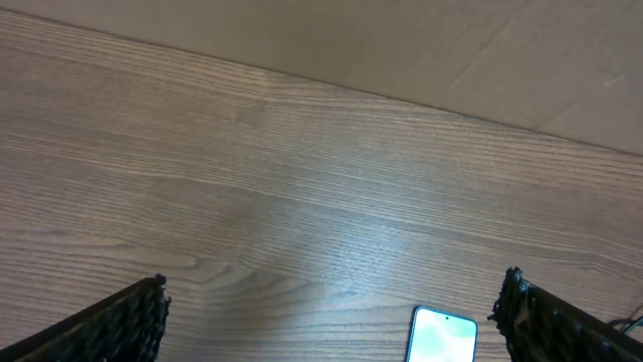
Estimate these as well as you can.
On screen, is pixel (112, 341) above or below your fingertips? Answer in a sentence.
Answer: Pixel (112, 341) appears below the fingertips in the 2D image.
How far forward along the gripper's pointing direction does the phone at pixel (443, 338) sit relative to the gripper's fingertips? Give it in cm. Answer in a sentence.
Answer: The approach depth from the fingertips to the phone at pixel (443, 338) is about 18.3 cm.
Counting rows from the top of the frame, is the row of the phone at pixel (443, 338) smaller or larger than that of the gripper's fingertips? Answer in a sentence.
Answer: The row number is larger for the phone at pixel (443, 338).
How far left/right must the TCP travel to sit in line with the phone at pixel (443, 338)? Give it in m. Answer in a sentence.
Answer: To line the gripper up with the phone at pixel (443, 338), it needs to move 0.138 m right.
